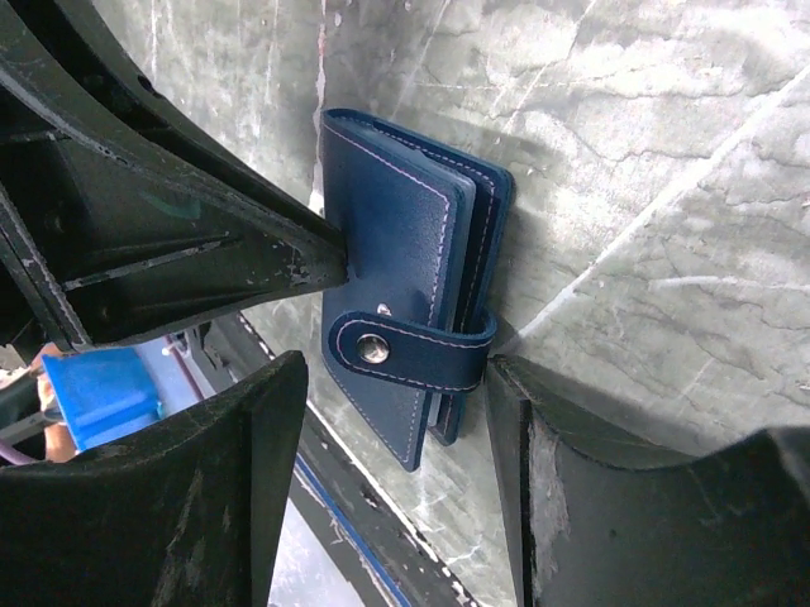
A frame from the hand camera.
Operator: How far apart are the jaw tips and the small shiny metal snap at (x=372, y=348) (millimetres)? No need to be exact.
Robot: 17 millimetres
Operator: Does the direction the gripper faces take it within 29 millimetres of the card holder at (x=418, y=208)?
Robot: no
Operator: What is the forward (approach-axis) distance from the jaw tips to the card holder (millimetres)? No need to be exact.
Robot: 19 millimetres
